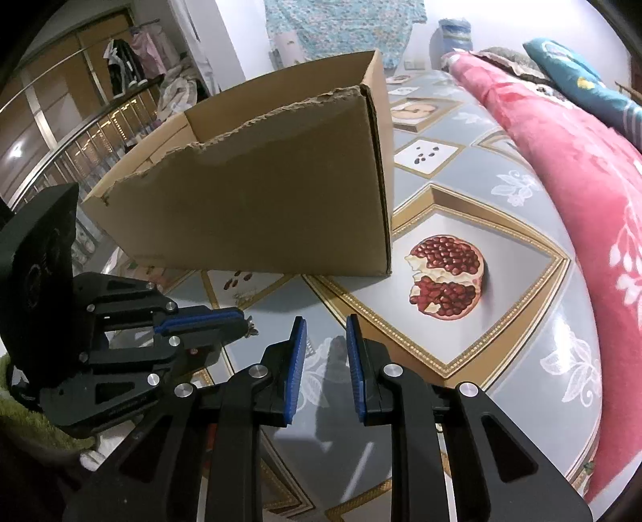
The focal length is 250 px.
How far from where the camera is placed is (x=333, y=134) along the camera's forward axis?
0.271ft

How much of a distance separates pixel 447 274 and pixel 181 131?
38.8cm

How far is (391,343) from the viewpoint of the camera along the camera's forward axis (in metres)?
0.13

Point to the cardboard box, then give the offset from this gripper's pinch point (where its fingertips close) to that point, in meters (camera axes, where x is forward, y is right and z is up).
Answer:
[257, 209], offset (-0.005, -0.038, 0.065)

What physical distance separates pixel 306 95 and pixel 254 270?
8.73 inches

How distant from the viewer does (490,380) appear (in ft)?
0.30

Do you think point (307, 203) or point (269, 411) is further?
point (307, 203)

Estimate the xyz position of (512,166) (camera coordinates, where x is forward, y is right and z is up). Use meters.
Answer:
(0.162, 0.164, 0.087)

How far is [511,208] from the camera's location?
13.9 centimetres

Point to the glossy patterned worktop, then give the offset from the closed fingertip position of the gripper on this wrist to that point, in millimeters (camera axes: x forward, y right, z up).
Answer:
[522,321], offset (-31, 102, 6)

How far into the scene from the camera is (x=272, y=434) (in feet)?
0.36

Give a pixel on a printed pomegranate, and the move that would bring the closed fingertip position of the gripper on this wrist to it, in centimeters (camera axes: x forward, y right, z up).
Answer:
[445,277], offset (0.8, 7.0, 2.9)

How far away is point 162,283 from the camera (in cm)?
20.9

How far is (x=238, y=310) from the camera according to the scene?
15.2 cm

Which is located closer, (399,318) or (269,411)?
(269,411)

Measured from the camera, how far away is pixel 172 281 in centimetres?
20.6

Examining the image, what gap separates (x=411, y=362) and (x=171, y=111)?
2.20 m

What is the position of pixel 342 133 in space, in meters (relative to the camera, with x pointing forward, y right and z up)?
(0.082, 0.005, 0.048)

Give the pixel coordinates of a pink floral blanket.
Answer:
[582, 193]

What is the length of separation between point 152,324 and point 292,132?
14.6 cm
